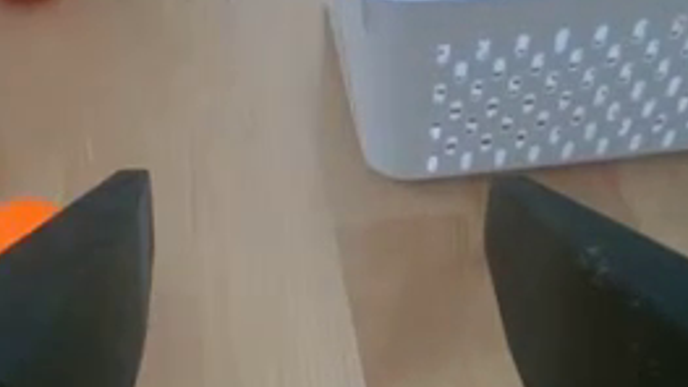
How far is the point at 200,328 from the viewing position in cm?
26.6

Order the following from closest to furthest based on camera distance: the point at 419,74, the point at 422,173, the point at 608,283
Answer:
1. the point at 608,283
2. the point at 419,74
3. the point at 422,173

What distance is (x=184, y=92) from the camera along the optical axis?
336 millimetres

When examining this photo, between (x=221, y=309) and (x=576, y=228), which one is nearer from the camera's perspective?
(x=576, y=228)

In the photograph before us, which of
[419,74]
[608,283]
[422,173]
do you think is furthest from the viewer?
[422,173]

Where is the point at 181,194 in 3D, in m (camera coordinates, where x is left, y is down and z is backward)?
(0.059, 0.000, -0.302)

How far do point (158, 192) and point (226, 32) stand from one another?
0.092 metres

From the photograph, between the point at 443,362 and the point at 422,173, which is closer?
the point at 443,362

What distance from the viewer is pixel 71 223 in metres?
0.088

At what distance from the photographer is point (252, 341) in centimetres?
26.3

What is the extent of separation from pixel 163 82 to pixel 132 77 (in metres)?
0.014

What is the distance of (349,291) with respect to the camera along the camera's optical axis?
0.902 ft

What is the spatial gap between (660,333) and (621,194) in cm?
22.8

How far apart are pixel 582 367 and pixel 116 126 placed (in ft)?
0.862

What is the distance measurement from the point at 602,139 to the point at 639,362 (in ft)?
0.716

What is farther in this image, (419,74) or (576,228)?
(419,74)

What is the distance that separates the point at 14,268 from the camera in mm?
76

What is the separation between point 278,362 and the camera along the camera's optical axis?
0.259 m

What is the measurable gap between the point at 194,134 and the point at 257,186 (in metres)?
0.037

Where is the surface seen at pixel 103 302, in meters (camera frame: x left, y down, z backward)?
(0.024, 0.011, -0.083)

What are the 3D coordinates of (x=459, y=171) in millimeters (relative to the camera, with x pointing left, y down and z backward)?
(-37, -8, -293)

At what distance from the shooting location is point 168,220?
29.3 cm

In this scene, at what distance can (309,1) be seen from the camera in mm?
373
